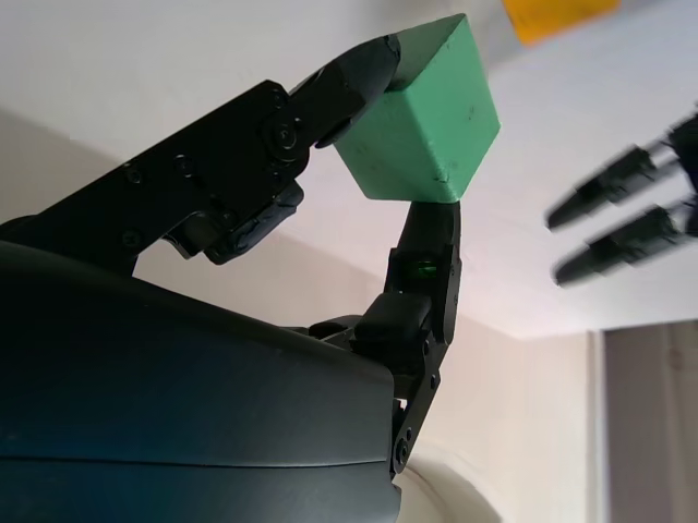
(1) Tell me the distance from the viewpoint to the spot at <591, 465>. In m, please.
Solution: The spot at <591, 465> lies at roughly 1.017 m from the camera.
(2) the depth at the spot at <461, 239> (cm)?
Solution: The spot at <461, 239> is at a depth of 61.1 cm.
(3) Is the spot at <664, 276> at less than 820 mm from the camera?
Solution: Yes.
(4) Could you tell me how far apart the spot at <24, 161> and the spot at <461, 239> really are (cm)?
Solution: Between the spot at <24, 161> and the spot at <461, 239>, the distance is 63.6 cm.
